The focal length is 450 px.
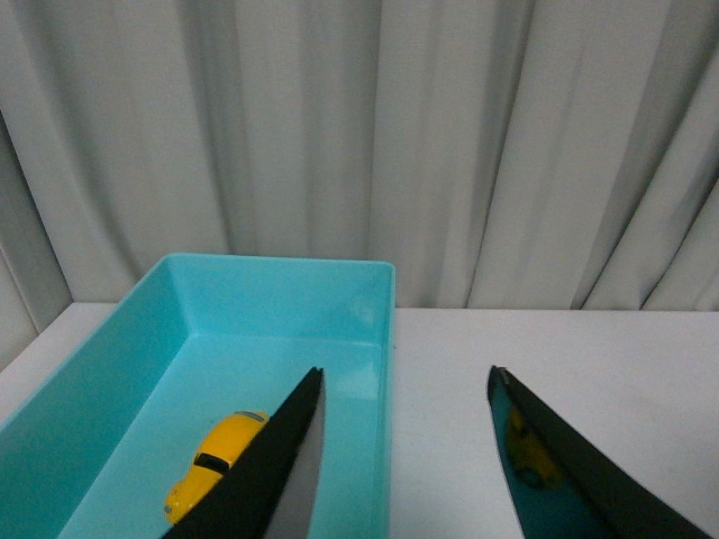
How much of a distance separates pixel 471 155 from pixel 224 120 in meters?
0.248

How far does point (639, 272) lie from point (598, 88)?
0.242 m

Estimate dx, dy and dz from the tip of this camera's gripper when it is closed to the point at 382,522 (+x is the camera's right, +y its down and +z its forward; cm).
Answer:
(0.3, 10.2, 12.1)

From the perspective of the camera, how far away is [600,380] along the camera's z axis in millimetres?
466

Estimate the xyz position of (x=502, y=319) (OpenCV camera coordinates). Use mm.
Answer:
(176, 53, 549)

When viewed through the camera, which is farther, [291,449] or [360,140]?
[360,140]

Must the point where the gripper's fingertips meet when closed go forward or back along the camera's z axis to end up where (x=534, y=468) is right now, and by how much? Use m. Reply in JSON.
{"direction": "back", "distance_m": 0.023}

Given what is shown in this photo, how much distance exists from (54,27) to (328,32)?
0.248 metres

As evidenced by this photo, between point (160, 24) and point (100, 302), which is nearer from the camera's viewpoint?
point (160, 24)

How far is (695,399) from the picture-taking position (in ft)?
1.462

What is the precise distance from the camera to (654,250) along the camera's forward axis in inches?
20.22

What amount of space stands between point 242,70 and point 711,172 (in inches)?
18.98

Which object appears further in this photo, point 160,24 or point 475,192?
point 475,192

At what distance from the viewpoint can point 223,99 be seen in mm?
432

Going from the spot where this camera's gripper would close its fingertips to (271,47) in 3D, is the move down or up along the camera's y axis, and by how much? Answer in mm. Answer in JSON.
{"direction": "up", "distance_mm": 222}

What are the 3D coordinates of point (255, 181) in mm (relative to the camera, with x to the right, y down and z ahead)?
(-107, -98, 464)

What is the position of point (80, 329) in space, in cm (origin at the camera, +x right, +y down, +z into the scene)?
(-33.0, 6.3, 52.6)

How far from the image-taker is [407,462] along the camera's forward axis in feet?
1.246

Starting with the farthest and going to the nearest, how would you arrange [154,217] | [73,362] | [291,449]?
[154,217], [73,362], [291,449]

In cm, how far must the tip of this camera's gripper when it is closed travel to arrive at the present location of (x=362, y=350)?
39.2

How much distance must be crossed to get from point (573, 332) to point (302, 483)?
0.521 m

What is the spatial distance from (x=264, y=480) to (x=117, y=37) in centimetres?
45.9

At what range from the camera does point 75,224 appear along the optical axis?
0.502 meters

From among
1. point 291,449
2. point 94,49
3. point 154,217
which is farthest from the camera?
point 154,217

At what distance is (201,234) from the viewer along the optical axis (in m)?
0.496

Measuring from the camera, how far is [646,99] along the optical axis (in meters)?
0.423

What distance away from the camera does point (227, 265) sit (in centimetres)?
46.4
